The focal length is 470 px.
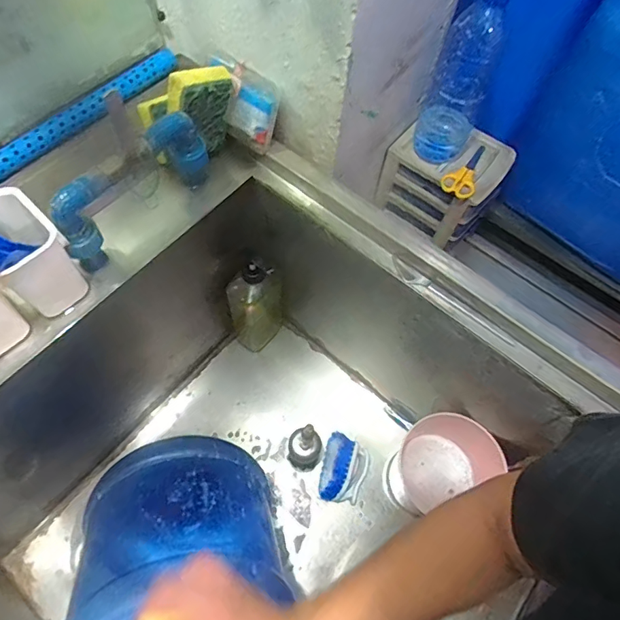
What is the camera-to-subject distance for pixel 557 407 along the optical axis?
532 mm

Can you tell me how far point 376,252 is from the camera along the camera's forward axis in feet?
1.887

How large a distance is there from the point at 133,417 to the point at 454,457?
1.897ft

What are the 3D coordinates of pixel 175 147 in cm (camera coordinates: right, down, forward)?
(-16.5, -19.9, 56.1)

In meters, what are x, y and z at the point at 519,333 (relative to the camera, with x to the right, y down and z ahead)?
(0.235, 0.026, 0.529)

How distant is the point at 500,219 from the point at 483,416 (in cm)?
43.1

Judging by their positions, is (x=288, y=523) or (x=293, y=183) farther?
(x=288, y=523)

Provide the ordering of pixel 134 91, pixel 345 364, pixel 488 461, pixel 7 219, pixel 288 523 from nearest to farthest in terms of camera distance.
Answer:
pixel 7 219 < pixel 134 91 < pixel 488 461 < pixel 288 523 < pixel 345 364

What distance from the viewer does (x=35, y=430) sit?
82.1cm

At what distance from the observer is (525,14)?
0.774 metres

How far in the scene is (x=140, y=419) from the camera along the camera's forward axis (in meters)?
0.880

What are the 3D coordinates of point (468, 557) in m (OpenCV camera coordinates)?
(0.129, 0.200, 0.389)

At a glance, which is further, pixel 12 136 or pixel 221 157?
pixel 221 157

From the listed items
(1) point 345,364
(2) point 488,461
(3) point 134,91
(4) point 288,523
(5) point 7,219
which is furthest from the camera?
(1) point 345,364

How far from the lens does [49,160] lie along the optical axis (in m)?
0.533

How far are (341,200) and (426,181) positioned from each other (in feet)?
0.776

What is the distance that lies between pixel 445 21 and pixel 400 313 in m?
0.394

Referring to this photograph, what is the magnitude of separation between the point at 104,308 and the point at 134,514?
0.425m

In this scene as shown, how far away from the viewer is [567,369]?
0.517m

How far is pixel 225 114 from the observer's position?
0.596 metres

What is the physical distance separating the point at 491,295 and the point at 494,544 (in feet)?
0.834

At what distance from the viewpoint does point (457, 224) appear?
2.550 feet

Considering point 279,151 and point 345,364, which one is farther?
point 345,364
